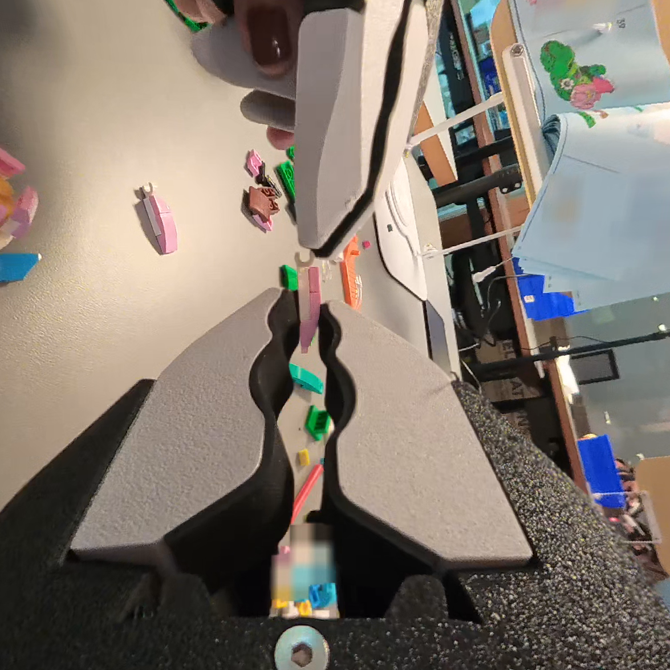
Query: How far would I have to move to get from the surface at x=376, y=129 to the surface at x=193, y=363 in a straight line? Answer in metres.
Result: 0.091 metres
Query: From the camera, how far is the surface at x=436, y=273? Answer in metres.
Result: 0.724 metres
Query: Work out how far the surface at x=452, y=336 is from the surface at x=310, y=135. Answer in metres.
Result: 0.645 metres
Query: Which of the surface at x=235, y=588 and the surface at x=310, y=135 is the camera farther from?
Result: The surface at x=235, y=588
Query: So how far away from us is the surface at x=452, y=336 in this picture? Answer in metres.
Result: 0.731 metres
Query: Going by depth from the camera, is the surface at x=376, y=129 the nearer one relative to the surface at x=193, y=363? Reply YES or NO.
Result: NO
